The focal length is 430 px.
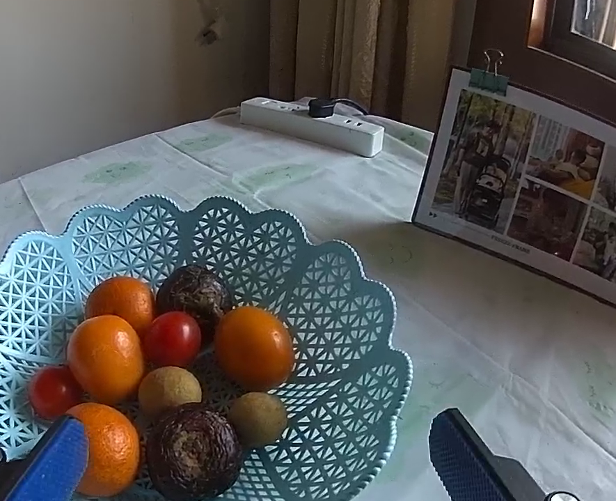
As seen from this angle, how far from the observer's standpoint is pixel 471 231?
351mm

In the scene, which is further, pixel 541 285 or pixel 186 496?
pixel 541 285

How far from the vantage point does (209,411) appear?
163 millimetres

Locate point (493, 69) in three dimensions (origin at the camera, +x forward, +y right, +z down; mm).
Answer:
(315, 159, -154)

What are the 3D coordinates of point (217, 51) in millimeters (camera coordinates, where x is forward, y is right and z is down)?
(804, -175, -414)

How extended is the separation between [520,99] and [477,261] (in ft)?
0.466

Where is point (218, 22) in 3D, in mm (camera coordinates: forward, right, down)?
(772, -167, -469)

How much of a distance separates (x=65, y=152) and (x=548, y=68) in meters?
0.889

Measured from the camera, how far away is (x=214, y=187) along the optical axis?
0.384 meters

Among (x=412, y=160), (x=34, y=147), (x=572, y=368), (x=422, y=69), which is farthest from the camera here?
(x=422, y=69)

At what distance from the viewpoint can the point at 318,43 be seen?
0.784 m

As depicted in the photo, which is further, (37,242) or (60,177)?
(60,177)

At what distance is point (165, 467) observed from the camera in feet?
0.469

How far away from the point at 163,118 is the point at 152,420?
0.747m

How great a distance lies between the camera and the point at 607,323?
28.9 centimetres

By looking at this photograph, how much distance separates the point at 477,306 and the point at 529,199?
0.114 meters

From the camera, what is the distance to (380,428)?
144mm

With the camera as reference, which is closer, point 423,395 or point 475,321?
point 423,395

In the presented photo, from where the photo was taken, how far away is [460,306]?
0.284 metres

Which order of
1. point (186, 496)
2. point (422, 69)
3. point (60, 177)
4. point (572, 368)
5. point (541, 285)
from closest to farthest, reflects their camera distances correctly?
point (186, 496), point (572, 368), point (541, 285), point (60, 177), point (422, 69)

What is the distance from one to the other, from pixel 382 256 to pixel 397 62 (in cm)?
56.5

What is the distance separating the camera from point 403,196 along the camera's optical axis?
41.5cm

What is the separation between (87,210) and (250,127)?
13.55 inches
